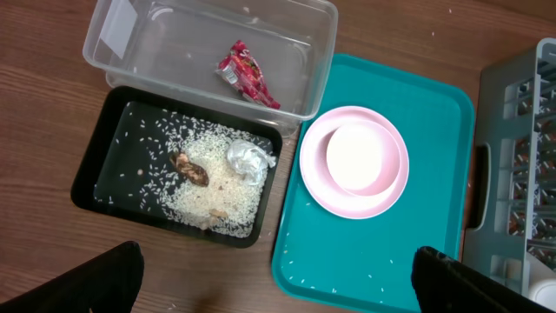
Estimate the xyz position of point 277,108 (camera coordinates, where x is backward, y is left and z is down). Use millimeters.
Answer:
(-461, 2, -80)

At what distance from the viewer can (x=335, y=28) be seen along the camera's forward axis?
39.8 cm

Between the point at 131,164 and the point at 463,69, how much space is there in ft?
2.033

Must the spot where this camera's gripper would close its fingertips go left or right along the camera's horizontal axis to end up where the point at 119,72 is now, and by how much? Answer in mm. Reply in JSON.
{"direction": "left", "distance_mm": 205}

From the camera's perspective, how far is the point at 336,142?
18.51 inches

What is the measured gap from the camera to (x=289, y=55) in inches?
19.46

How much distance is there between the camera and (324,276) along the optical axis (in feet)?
1.464

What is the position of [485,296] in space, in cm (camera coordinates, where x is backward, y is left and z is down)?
(-6.3, -4.7, 3.2)

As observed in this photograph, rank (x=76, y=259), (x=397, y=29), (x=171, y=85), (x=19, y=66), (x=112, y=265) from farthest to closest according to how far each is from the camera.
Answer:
(x=397, y=29) > (x=19, y=66) > (x=76, y=259) > (x=171, y=85) > (x=112, y=265)

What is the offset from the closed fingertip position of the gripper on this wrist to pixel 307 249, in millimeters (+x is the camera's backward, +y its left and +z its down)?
(-353, -46, 114)

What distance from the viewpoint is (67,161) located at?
42.5cm

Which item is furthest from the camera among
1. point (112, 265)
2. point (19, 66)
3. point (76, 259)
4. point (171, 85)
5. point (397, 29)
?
point (397, 29)

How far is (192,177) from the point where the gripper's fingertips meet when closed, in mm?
351

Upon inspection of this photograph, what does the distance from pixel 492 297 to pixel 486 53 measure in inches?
25.68

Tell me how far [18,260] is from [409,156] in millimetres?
626

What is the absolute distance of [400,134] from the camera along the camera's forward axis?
0.499 meters

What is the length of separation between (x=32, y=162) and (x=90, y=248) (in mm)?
157

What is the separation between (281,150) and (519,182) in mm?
368

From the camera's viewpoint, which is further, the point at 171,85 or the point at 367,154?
the point at 367,154

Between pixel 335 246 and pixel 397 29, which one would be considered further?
pixel 397 29

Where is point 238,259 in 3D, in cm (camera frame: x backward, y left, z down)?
(-43.6, 6.3, 15.8)

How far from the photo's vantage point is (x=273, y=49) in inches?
19.36

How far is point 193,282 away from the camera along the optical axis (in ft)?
1.391

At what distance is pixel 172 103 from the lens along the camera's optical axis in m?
0.437

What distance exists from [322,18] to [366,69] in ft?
0.436

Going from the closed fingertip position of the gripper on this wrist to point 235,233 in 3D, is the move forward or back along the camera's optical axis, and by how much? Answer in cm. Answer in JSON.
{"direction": "forward", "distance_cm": 34.5}

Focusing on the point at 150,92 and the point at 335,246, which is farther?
the point at 335,246
